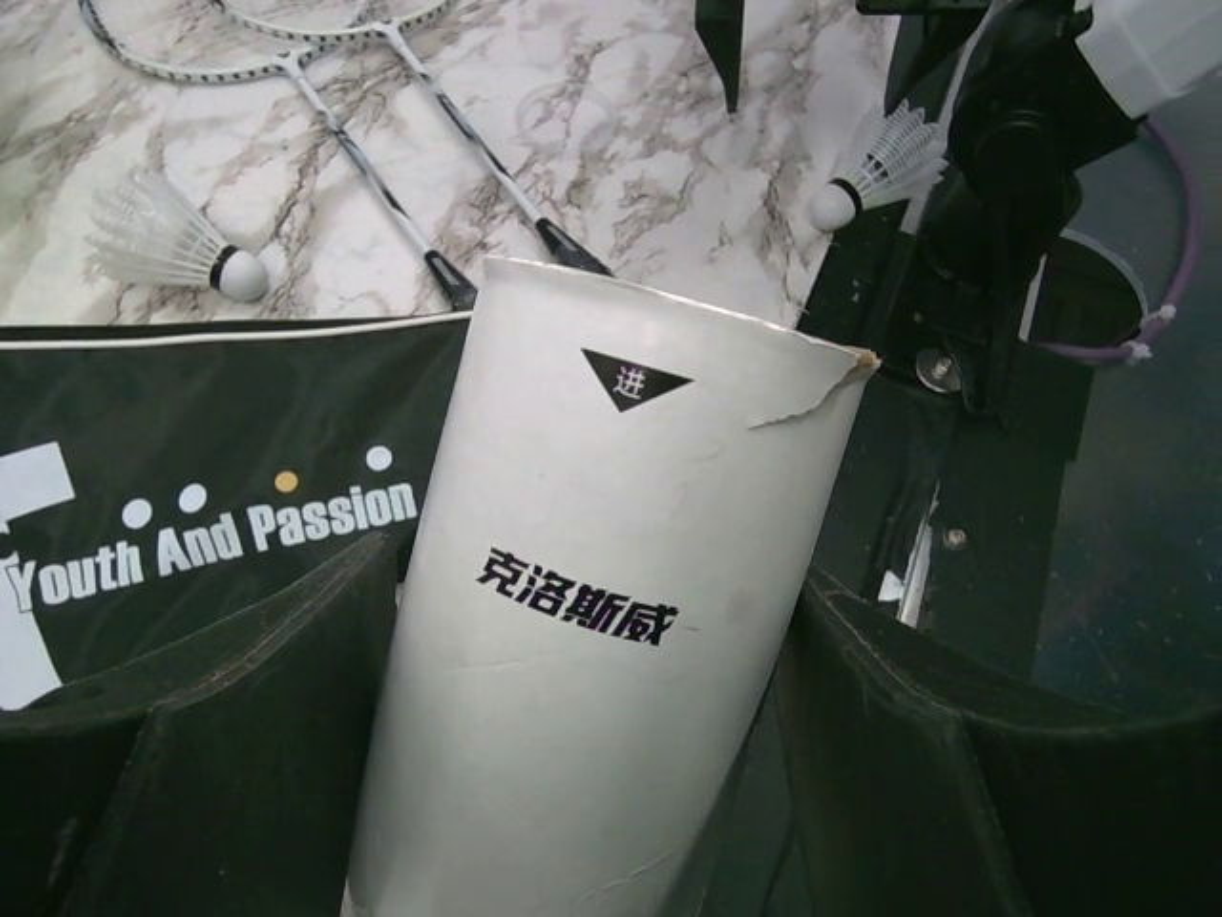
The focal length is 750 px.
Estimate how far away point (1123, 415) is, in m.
0.404
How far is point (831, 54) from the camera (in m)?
0.536
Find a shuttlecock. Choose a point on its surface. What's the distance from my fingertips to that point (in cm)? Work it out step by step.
Where the fingertips would meet: pixel (584, 562), depth ~ 14.9 cm
Shuttlecock: pixel (892, 161), depth ~ 44.0 cm
Forward = object depth - fingertip depth = 44.0 - 14.9 = 29.1 cm
Right of the fingertips ~ 17.0 cm
Down from the fingertips ~ -20.0 cm
Total distance = sqrt(forward**2 + right**2 + down**2) = sqrt(29.1**2 + 17.0**2 + (-20.0)**2) = 39.2 cm
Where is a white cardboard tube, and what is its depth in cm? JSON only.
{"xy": [642, 440], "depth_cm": 8.8}
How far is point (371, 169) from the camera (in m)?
0.460
